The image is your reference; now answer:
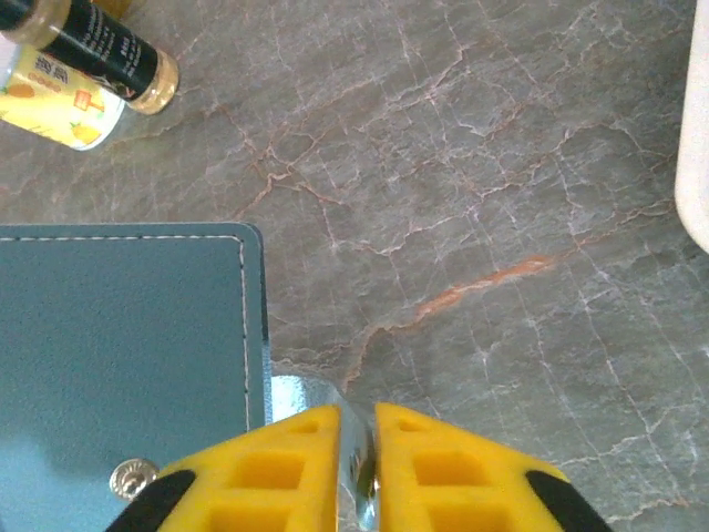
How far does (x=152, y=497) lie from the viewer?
0.190 ft

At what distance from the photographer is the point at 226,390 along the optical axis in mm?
93

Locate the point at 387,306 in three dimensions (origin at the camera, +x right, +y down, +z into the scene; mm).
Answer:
(12, 18, 180)

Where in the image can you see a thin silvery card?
[305, 402]

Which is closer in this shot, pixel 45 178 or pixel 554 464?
pixel 554 464

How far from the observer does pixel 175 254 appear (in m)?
0.09

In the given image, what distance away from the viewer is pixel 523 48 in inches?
6.73

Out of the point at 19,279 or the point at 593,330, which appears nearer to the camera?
the point at 19,279

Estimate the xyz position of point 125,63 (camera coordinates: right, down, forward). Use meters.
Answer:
(-0.127, -0.108, 0.234)

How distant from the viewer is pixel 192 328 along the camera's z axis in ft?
0.30

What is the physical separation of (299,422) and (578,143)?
0.14m

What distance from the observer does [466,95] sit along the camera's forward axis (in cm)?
17.9

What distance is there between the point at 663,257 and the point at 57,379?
0.561ft

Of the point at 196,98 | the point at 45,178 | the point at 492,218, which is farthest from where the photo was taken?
the point at 45,178

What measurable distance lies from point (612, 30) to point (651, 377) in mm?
123

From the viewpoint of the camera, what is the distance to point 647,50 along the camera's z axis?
151 mm

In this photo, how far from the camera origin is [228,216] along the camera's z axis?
0.746 feet

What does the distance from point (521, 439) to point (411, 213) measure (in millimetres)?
95
